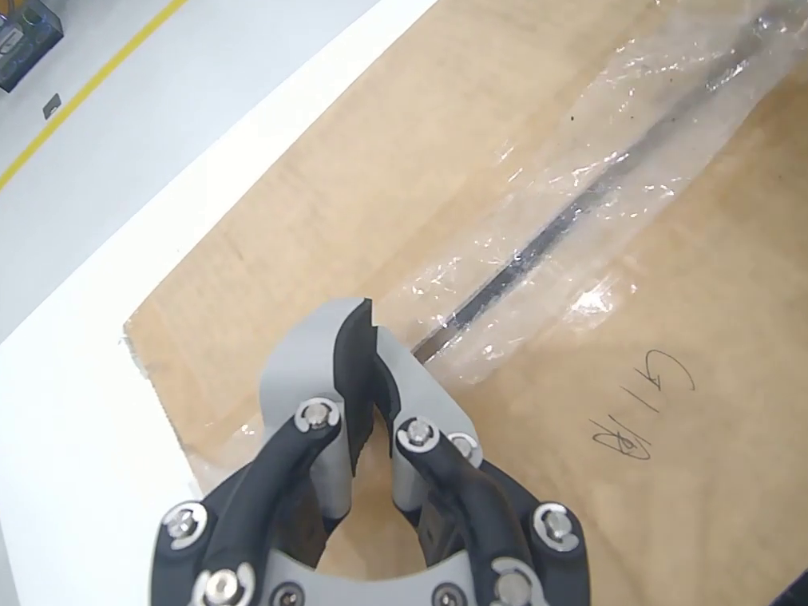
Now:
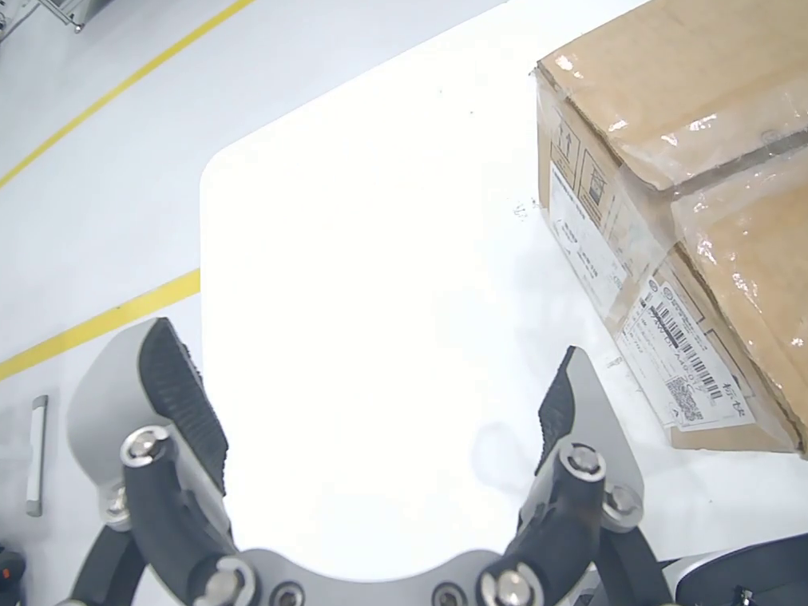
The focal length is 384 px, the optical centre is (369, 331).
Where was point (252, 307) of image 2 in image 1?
[53, 539]
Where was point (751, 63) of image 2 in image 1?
[301, 308]
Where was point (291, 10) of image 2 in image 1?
[102, 124]
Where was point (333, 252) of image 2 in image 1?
[114, 458]
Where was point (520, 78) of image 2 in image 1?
hidden
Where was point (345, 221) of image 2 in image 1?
[118, 419]
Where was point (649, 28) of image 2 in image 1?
[212, 269]
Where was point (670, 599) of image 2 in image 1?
on the gripper
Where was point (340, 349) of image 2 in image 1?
[143, 572]
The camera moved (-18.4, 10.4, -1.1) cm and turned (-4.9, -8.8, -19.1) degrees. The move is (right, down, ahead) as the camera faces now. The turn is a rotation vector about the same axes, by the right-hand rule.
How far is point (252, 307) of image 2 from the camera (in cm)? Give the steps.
Match in image 1: (53, 539)
Lens distortion: too large to triangulate
Estimated depth ≈ 46.4 cm
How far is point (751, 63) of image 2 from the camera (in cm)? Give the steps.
Match in image 1: (301, 308)
Lens distortion: too large to triangulate
Estimated depth ≈ 16.6 cm
